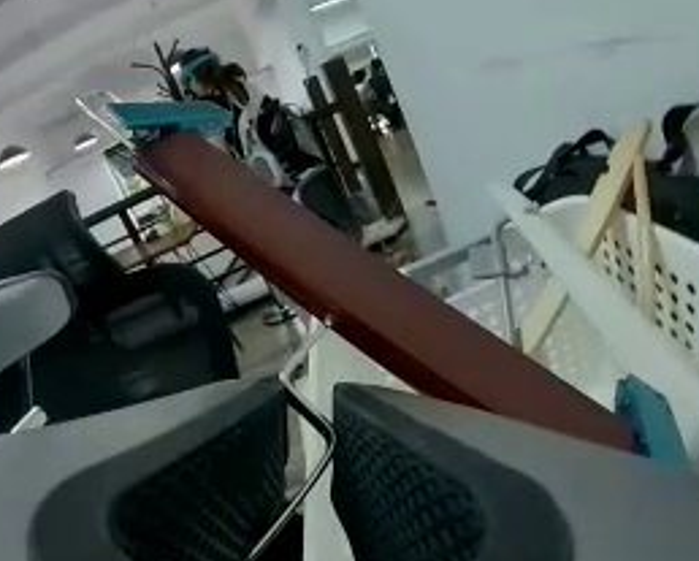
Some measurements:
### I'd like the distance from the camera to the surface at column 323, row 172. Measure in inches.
65.1 in

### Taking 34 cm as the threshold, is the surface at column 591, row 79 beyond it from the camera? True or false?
true

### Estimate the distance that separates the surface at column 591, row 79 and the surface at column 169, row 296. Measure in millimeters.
680 mm

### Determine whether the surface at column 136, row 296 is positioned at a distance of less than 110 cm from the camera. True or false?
true

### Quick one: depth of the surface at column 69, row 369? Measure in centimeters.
50.8 cm

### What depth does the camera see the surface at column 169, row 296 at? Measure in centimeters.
51.3 cm

